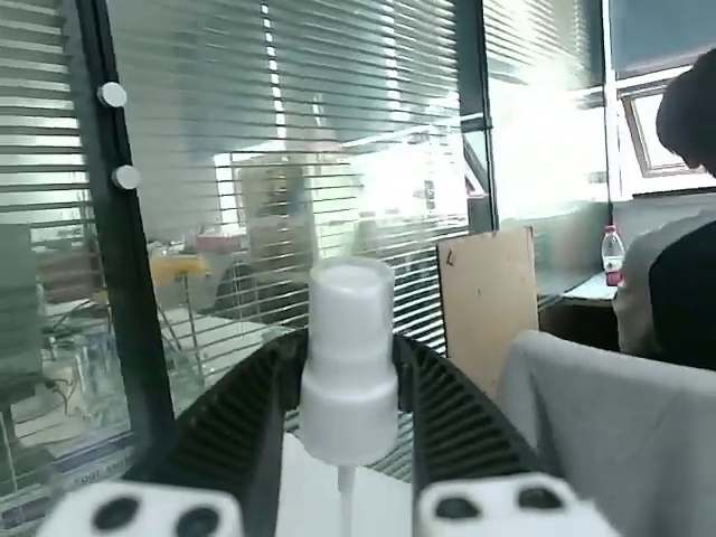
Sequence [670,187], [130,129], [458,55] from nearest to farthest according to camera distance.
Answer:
[130,129] < [458,55] < [670,187]

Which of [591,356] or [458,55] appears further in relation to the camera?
[458,55]

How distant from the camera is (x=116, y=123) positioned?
0.62 m

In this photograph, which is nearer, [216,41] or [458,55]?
[216,41]

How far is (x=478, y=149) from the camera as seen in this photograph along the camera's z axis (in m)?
1.22

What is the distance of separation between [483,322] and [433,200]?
0.926ft

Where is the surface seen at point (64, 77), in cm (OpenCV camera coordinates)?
(-34.8, -21.9, 57.7)

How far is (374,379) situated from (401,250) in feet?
2.96

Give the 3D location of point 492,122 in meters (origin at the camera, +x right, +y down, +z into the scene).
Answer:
(0.311, -0.369, 1.272)

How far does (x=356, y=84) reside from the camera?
0.93 m

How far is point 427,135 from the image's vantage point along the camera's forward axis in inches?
42.36

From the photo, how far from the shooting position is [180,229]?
683mm

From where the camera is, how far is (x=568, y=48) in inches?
62.84

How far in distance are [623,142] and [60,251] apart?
6.287 ft

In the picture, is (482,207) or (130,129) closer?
(130,129)

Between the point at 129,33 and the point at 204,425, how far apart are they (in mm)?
683

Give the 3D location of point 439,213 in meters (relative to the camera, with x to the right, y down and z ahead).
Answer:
(0.154, -0.123, 1.109)

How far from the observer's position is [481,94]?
47.51 inches

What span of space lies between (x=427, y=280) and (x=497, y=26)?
71.2 cm

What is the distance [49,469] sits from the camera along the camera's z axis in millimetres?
580

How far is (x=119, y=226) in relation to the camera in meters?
0.62

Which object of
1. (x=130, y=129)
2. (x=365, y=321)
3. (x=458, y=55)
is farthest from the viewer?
(x=458, y=55)

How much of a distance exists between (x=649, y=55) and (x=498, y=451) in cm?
214.9
